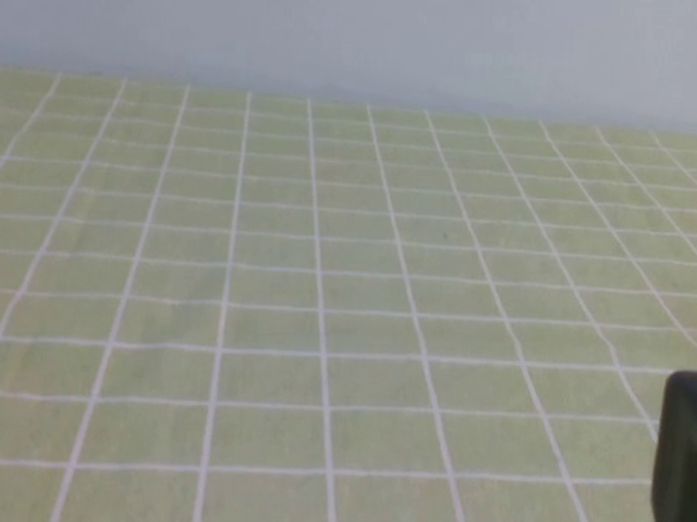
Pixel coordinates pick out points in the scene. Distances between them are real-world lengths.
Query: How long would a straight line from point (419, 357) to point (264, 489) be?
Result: 12.4 centimetres.
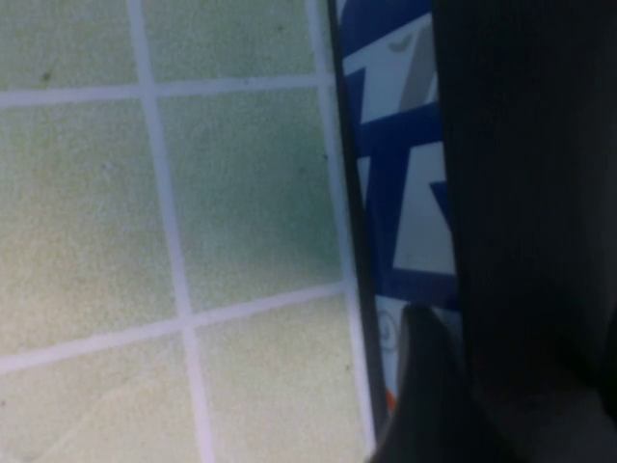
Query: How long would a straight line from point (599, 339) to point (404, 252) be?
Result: 4.2 centimetres.
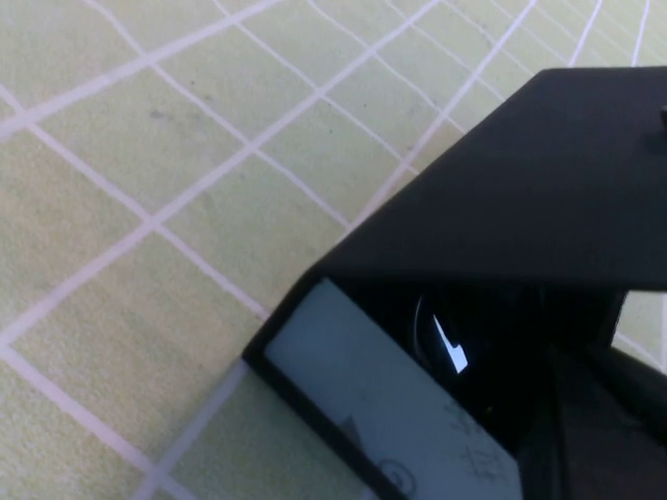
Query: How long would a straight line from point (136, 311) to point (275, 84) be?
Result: 10.6 centimetres.
